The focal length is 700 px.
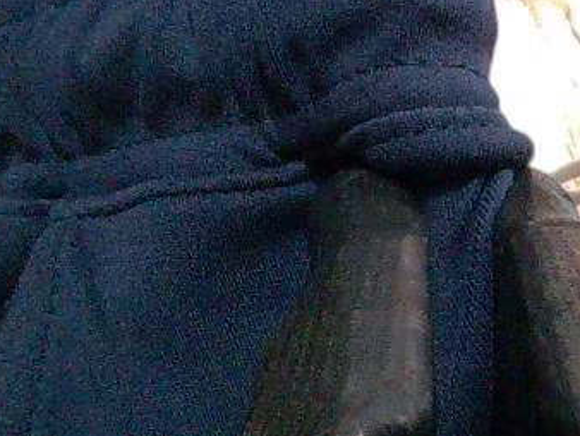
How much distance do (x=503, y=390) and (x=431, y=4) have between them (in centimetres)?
4.7

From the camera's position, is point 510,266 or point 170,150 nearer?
point 510,266

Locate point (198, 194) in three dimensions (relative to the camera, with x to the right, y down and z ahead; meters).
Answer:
(-0.013, -0.003, 0.101)

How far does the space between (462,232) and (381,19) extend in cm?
2.8

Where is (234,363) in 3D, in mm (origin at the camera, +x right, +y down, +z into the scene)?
(-7, 19, 97)

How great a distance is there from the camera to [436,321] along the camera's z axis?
0.08 m

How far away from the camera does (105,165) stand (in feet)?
0.38

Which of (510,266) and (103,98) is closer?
(510,266)

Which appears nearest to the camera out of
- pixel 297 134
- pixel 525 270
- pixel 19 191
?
pixel 525 270

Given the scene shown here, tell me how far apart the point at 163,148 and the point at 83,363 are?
0.106ft

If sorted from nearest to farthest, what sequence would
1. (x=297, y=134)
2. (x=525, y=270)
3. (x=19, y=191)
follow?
(x=525, y=270)
(x=297, y=134)
(x=19, y=191)

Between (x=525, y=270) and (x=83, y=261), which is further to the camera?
(x=83, y=261)

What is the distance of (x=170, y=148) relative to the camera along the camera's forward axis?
10.8 centimetres

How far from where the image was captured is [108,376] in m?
0.10

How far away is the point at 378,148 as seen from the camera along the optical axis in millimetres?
83

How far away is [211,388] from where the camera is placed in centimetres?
9.7

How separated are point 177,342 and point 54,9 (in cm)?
6.1

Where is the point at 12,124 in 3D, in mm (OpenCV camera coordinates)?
(-46, -16, 125)

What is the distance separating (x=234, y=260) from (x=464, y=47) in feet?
0.14

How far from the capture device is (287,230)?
9.8 centimetres

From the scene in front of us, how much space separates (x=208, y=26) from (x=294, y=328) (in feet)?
0.17

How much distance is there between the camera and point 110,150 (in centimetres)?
11.6

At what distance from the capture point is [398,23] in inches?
3.33
